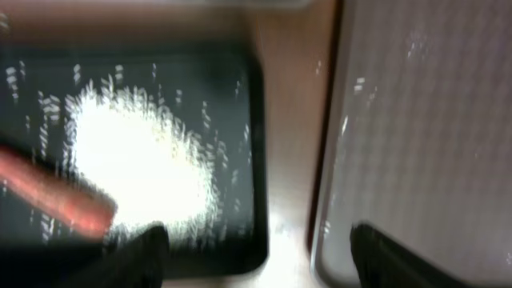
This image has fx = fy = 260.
### How far apart sideways are the gripper tips and the black tray near 202,68, and in what direction? I need it in millimeters.
45 mm left.

### Along the line the hand is pointing, how far ahead of the fingertips does the black tray near 202,68 lie? I need it in millimeters.
146 mm.

### How far should the fingers shift up or down, in the wrist frame, to be in line with the black tray near 202,68? I need it in millimeters.
35 mm up.

